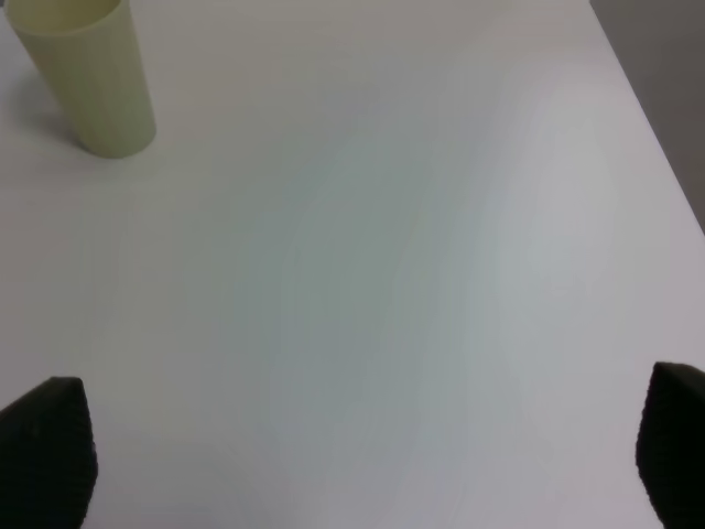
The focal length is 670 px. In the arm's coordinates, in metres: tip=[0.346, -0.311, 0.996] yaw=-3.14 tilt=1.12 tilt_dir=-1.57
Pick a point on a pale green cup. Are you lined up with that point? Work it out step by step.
Pale green cup: pixel (89, 77)
Where the gripper would land, going straight down: below the picture
Error right in the picture: about -0.135 m
Error up in the picture: about 0.256 m
Picture right, in the arm's axes = (cos(yaw), sin(yaw)) = (cos(-3.14), sin(-3.14)) = (-1.000, -0.002)
Picture up, in the arm's axes = (-sin(yaw), cos(yaw)) = (0.002, -1.000)
Move = error right * picture right + error up * picture up = -0.135 * (-1.000, -0.002) + 0.256 * (0.002, -1.000) = (0.136, -0.256) m
New position = tip + move = (0.346, -0.311) + (0.136, -0.256) = (0.482, -0.567) m
Length of the move = sqrt(0.136^2 + (-0.256)^2) = 0.290 m
Lined up (within 0.02 m)? 0.290 >= 0.02, so no
